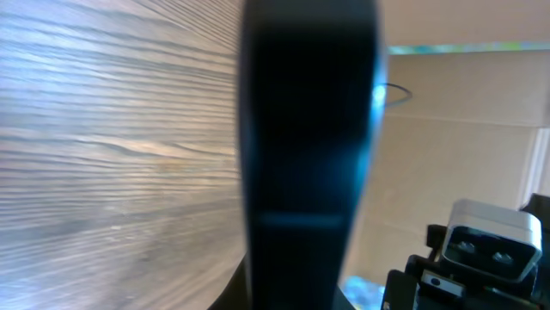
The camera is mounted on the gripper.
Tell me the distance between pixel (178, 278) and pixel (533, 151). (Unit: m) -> 0.990 meters
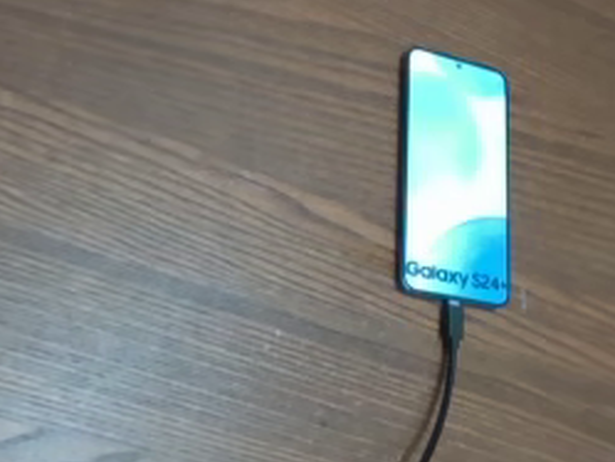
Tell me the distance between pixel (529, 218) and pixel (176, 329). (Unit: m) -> 0.250 meters
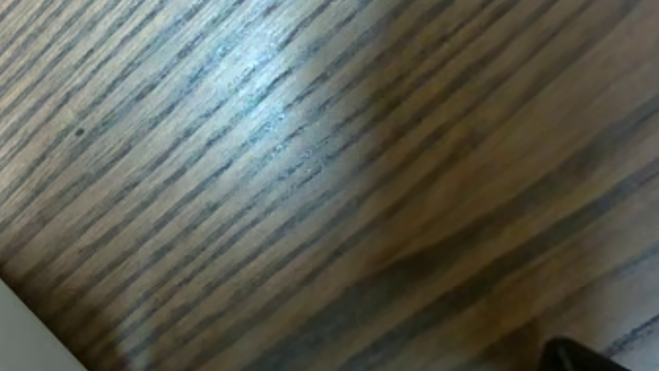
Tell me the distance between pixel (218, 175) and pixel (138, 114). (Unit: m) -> 0.017 meters
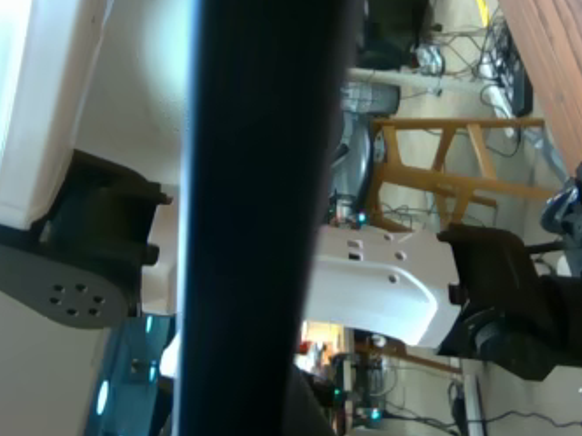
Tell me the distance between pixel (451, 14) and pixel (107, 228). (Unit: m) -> 3.461 meters
